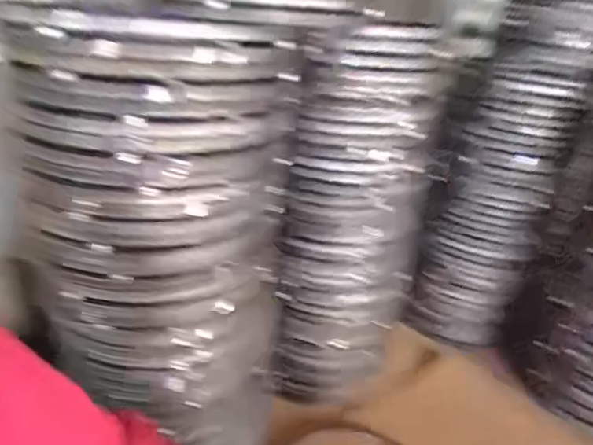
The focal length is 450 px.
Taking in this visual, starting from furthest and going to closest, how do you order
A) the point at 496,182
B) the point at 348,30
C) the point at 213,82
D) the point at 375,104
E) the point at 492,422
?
the point at 492,422, the point at 496,182, the point at 375,104, the point at 348,30, the point at 213,82

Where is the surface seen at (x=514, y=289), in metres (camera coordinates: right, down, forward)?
(0.632, 0.195, 1.307)

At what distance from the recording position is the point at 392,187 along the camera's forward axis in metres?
0.936

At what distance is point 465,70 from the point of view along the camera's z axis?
1.191 m

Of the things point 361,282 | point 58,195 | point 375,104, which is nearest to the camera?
point 58,195

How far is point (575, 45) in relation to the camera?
3.806ft

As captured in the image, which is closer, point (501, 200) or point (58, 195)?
point (58, 195)

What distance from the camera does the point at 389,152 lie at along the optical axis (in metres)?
0.908

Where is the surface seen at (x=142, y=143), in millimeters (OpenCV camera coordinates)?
(-183, -94, 536)

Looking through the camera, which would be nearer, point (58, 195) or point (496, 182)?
point (58, 195)

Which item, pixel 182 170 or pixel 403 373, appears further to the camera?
pixel 403 373

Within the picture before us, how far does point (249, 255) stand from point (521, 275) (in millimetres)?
926

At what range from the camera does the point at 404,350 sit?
1.465m

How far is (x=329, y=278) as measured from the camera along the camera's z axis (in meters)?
1.024

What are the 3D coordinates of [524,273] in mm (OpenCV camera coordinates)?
(644, 143, 1274)

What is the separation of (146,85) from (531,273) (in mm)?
1152

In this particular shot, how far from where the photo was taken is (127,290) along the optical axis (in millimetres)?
621

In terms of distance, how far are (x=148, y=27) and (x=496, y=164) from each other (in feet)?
3.072

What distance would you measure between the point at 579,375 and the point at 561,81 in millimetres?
770

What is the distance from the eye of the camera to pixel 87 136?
541 mm

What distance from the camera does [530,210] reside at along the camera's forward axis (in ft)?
4.232

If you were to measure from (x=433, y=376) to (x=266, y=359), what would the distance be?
0.778m

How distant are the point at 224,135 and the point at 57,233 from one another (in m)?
0.262
